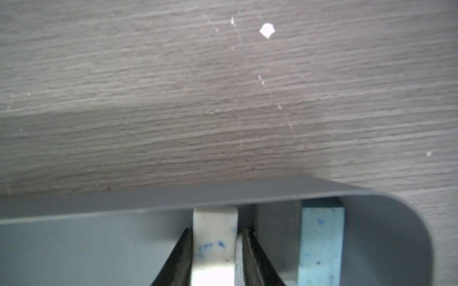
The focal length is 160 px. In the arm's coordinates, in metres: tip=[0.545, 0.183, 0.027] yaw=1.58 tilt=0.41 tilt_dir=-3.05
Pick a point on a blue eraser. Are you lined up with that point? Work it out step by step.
Blue eraser: at (323, 211)
Going straight down, the gripper lands at: (223, 235)
Offset right in the image ~ 0.053 m
Offset up in the image ~ 0.018 m
Image right, in the arm's axes = (cos(yaw), sin(yaw)) = (cos(1.58), sin(1.58)) = (-0.009, 1.000)
Image up, in the arm's axes = (-sin(yaw), cos(yaw)) = (-1.000, -0.009)
Move = offset right * image right + offset up * image up = 0.053 * (-0.009, 1.000) + 0.018 * (-1.000, -0.009) = (-0.018, 0.053) m
New position = tip + move = (0.545, 0.183) + (-0.018, 0.053) = (0.527, 0.236) m
Length of the move = sqrt((-0.018)**2 + 0.053**2) = 0.056 m
Lined up (within 0.02 m)? 0.056 >= 0.02, so no
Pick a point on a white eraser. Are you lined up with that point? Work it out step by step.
White eraser: at (213, 222)
Going straight down, the gripper lands at: (223, 235)
Offset right in the image ~ -0.005 m
Offset up in the image ~ 0.014 m
Image right, in the arm's axes = (cos(yaw), sin(yaw)) = (cos(1.58), sin(1.58)) = (-0.009, 1.000)
Image up, in the arm's axes = (-sin(yaw), cos(yaw)) = (-1.000, -0.009)
Move = offset right * image right + offset up * image up = -0.005 * (-0.009, 1.000) + 0.014 * (-1.000, -0.009) = (-0.014, -0.005) m
New position = tip + move = (0.545, 0.183) + (-0.014, -0.005) = (0.531, 0.178) m
Length of the move = sqrt((-0.014)**2 + (-0.005)**2) = 0.015 m
Lined up (within 0.02 m)? 0.015 < 0.02, so yes
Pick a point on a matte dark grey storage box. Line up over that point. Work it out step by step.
Matte dark grey storage box: at (97, 238)
Going straight down, the gripper lands at: (223, 235)
Offset right in the image ~ -0.080 m
Offset up in the image ~ -0.007 m
Image right, in the arm's axes = (cos(yaw), sin(yaw)) = (cos(1.58), sin(1.58)) = (-0.009, 1.000)
Image up, in the arm's axes = (-sin(yaw), cos(yaw)) = (-1.000, -0.009)
Move = offset right * image right + offset up * image up = -0.080 * (-0.009, 1.000) + (-0.007) * (-1.000, -0.009) = (0.008, -0.080) m
New position = tip + move = (0.545, 0.183) + (0.008, -0.080) = (0.553, 0.103) m
Length of the move = sqrt(0.008**2 + (-0.080)**2) = 0.080 m
Lined up to begin with (within 0.02 m)? 0.080 >= 0.02, so no
